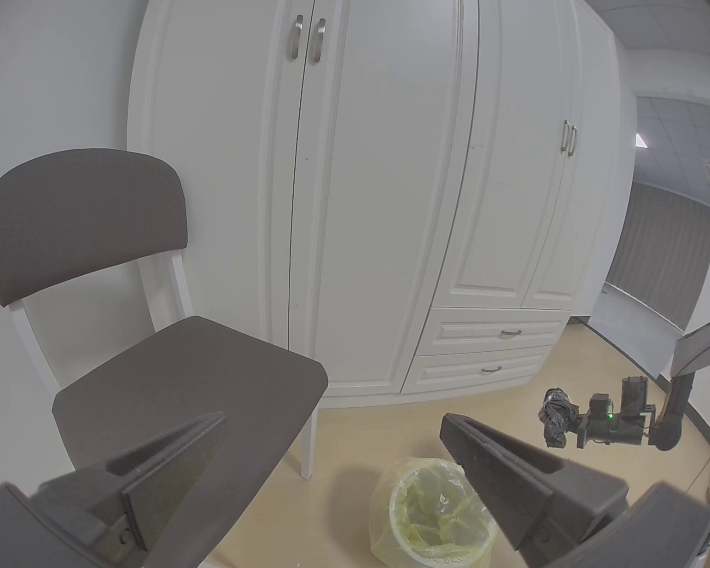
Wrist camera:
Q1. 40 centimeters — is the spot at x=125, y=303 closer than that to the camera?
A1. No.

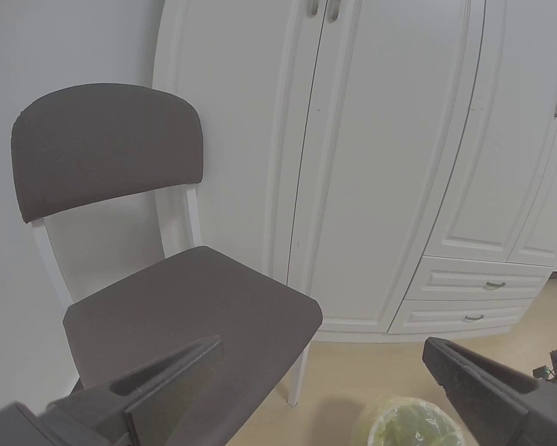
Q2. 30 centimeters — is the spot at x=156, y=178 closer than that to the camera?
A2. No.

